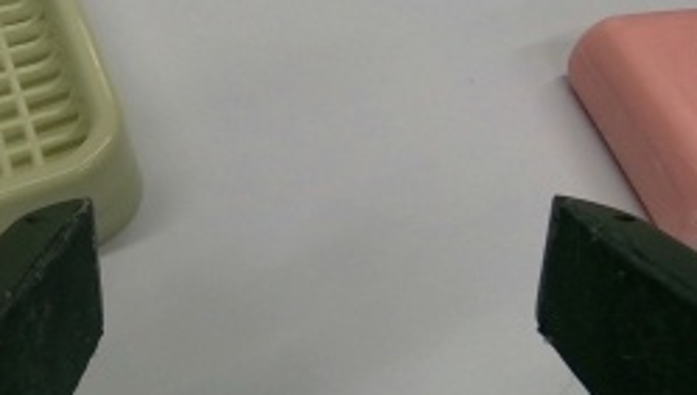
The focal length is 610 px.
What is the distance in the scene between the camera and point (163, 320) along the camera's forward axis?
0.16 meters

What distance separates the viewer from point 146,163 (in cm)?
18.3

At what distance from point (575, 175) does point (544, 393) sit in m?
0.07

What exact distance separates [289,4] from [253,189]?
0.277ft

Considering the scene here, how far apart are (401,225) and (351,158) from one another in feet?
0.09

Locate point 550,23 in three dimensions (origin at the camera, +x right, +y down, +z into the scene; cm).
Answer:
(7.6, -6.7, 24.8)

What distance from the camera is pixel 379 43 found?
0.746 ft

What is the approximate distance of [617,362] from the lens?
0.09m

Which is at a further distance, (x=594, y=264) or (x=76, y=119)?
(x=76, y=119)

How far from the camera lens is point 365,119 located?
0.680ft

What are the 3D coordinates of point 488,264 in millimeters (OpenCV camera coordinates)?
(40, 20, 186)

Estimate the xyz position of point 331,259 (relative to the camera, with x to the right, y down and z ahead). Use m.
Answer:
(-0.006, 0.018, 0.178)

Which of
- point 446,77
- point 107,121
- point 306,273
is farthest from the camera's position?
point 446,77

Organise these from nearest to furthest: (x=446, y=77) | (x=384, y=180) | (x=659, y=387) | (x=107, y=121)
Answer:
(x=659, y=387), (x=107, y=121), (x=384, y=180), (x=446, y=77)

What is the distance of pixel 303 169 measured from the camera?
0.19m

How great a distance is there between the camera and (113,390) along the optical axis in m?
0.15

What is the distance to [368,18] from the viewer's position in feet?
0.77

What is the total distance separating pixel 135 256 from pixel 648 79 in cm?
16.4

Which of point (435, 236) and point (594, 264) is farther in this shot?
point (435, 236)

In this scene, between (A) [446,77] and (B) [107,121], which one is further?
(A) [446,77]

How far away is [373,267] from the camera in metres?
0.18

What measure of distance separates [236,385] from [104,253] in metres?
0.05
